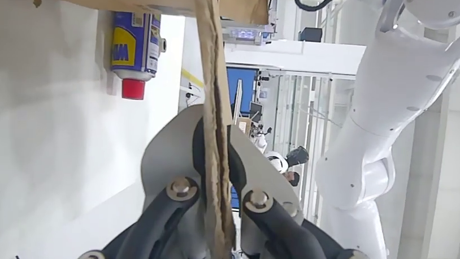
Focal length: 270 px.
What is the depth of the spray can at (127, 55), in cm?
38.2
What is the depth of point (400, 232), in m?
5.446
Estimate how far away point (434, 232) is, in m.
4.705
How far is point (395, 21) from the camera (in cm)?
32.0
